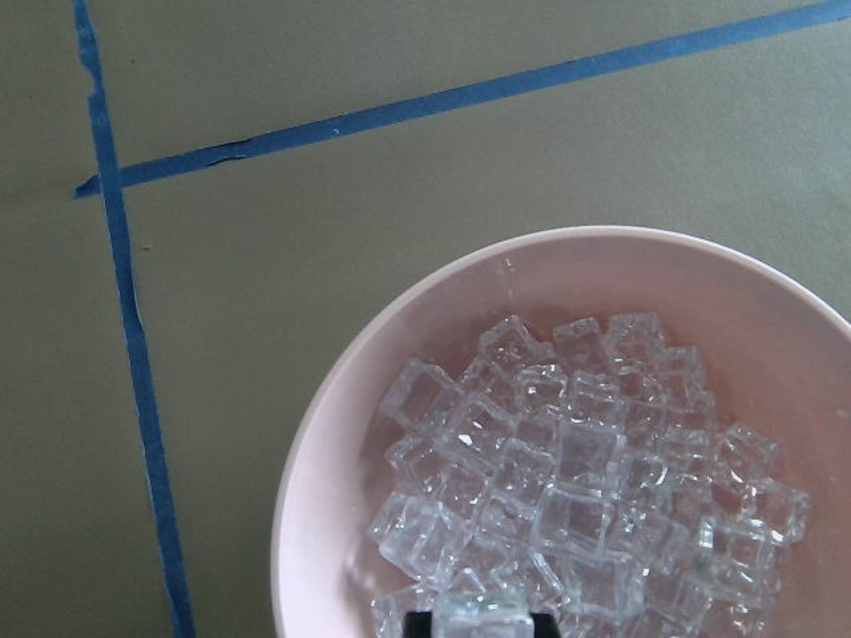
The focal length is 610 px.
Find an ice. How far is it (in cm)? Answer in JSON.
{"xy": [495, 614], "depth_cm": 13.6}
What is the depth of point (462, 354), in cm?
25.2
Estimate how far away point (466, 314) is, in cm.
23.1
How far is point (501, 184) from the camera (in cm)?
29.6
